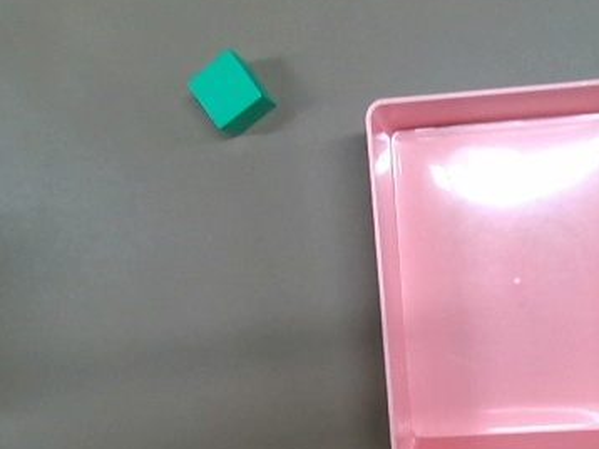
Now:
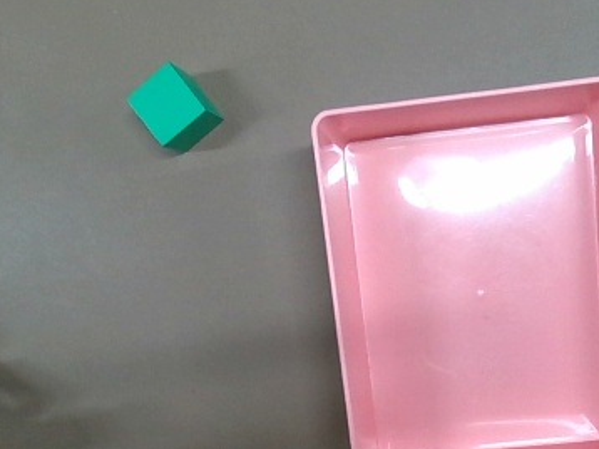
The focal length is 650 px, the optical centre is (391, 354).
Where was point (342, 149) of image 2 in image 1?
[389, 138]
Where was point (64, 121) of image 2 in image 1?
[124, 102]
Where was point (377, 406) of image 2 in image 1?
[412, 387]
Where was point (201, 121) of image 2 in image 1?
[257, 106]
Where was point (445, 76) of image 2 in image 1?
[493, 70]
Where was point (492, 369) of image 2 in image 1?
[525, 355]
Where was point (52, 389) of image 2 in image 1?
[101, 359]
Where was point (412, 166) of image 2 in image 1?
[457, 157]
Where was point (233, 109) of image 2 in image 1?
[287, 96]
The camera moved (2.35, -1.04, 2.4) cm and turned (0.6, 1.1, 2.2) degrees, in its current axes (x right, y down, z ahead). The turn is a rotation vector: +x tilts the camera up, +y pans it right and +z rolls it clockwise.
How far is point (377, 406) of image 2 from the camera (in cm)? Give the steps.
Match in image 1: (412, 387)
Lens distortion: small
Corrected for the turn = (412, 387) rotated by (-0.6, -1.1, -2.2) degrees = (401, 393)
Parallax in x = 401 − 377 = 24 px
Pixels from centre = 401 − 391 = 10 px
Depth = (focal length × move right − pixels from centre × move ahead) ÷ parallax = (650 × 2.35 − 10 × 2.4) ÷ 24 = (1527.5 − 24) ÷ 24 = 1503.5 ÷ 24 = 62.6 cm
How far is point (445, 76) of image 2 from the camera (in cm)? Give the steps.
Match in image 1: (493, 70)
Lens distortion: small
Corrected for the turn = (493, 70) rotated by (-0.6, -1.1, -2.2) degrees = (469, 75)
Parallax in x = 469 − 445 = 24 px
Pixels from centre = 469 − 391 = 78 px
Depth = (focal length × move right − pixels from centre × move ahead) ÷ parallax = (650 × 2.35 − 78 × 2.4) ÷ 24 = (1527.5 − 187.2) ÷ 24 = 1340.3 ÷ 24 = 55.8 cm
